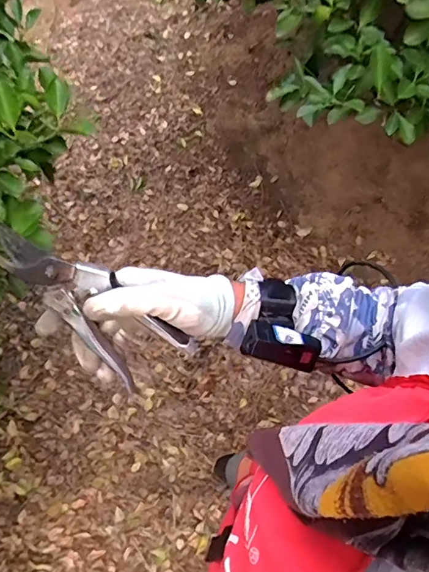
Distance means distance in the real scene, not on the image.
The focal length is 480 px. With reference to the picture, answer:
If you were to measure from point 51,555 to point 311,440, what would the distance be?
1.205 metres

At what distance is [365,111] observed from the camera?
1.968 ft

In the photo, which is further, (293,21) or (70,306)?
(293,21)

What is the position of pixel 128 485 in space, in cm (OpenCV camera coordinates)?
(-24.0, 55.7, 132.4)

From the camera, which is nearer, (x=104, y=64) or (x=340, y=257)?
(x=340, y=257)

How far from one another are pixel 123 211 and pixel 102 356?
1.434 meters

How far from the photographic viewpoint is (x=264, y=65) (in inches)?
74.37

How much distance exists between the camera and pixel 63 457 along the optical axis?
4.427 feet

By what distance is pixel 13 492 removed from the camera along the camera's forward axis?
1.300 m

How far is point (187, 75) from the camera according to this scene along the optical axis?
2017 millimetres

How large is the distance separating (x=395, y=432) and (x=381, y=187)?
59.19 inches

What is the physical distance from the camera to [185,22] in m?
2.131

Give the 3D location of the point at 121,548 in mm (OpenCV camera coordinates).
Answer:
(-243, 689, 1236)

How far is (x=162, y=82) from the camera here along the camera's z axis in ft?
6.701

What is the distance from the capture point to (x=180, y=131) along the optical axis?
191.0 centimetres

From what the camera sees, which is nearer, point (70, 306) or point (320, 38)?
point (70, 306)

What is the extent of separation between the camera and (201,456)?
1376 mm

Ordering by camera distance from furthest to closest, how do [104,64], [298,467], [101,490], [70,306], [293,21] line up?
[104,64]
[101,490]
[293,21]
[70,306]
[298,467]

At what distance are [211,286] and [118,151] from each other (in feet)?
5.297

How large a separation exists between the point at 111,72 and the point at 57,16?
0.406 m

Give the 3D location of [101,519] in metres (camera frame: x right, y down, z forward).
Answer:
(-0.304, 0.625, 1.269)

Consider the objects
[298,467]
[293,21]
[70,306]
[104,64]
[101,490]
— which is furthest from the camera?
[104,64]

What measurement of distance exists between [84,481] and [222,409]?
43.7 cm
